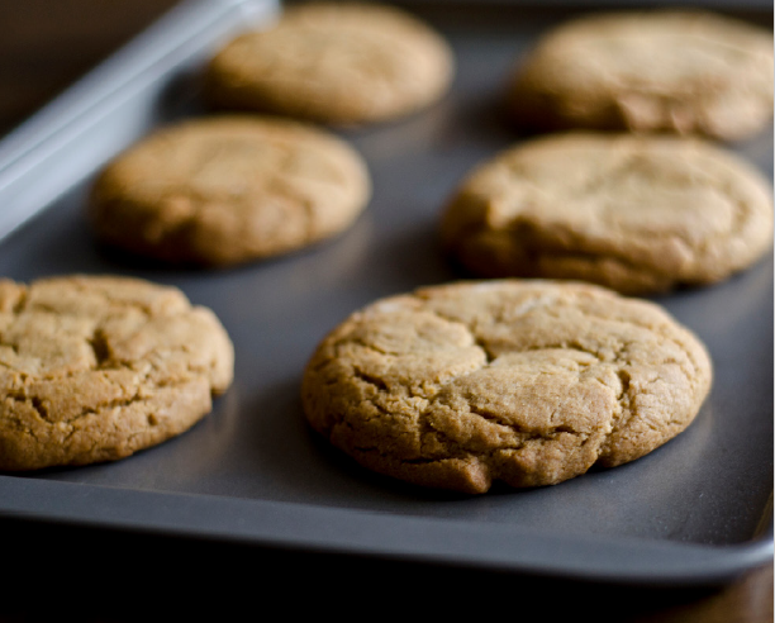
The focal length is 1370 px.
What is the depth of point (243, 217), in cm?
35.5
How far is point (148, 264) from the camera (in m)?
0.364
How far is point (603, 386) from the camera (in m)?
0.276
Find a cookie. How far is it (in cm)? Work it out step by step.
Location: (504, 383)
Opposite edges: (303, 394), (709, 371)
Apparent span = sqrt((709 - 303)^2 + (394 - 371)^2) = 407 px
Actual span ≈ 8.4 cm
Distance = focal length * actual span / apparent span = 1370 * 8.4 / 407 = 28.3 cm
